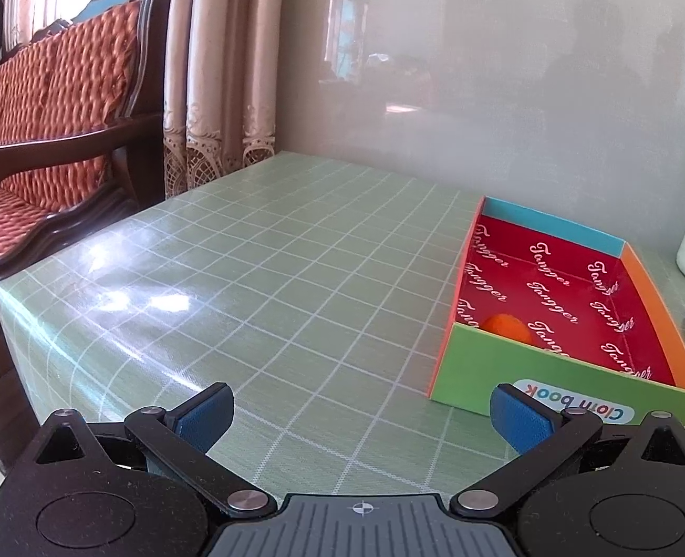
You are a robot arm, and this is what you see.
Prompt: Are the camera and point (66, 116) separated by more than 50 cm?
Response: Yes

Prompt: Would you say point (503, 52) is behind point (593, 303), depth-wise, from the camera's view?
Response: Yes

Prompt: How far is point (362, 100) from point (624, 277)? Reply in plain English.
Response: About 49.6 cm, straight-line.

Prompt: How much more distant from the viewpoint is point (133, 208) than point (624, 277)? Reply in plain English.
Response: Depth difference is 40.3 cm.

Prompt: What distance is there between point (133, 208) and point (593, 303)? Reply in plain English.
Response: I'd say 79.0 cm.

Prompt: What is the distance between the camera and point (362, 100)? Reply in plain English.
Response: Estimated at 62.2 cm.

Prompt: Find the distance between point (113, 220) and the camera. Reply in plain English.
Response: The depth is 67.8 cm.

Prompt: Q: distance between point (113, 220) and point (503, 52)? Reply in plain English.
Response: It comes to 75.3 cm.

